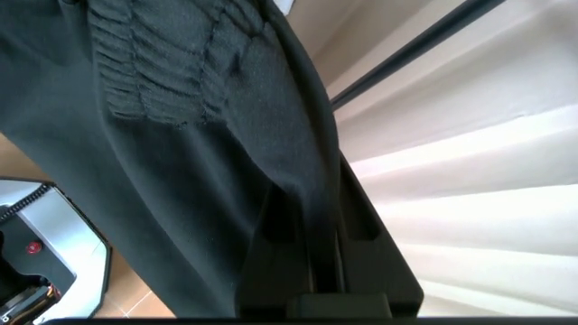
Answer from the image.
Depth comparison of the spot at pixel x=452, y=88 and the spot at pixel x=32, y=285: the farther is the spot at pixel x=32, y=285.
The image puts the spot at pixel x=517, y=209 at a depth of 58 centimeters.
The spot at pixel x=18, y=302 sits 74 centimeters from the camera.
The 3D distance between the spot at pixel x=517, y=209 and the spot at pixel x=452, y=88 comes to 28 centimeters.
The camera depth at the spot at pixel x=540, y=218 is 56 centimeters.
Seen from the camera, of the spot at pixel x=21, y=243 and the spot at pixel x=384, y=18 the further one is the spot at pixel x=21, y=243.
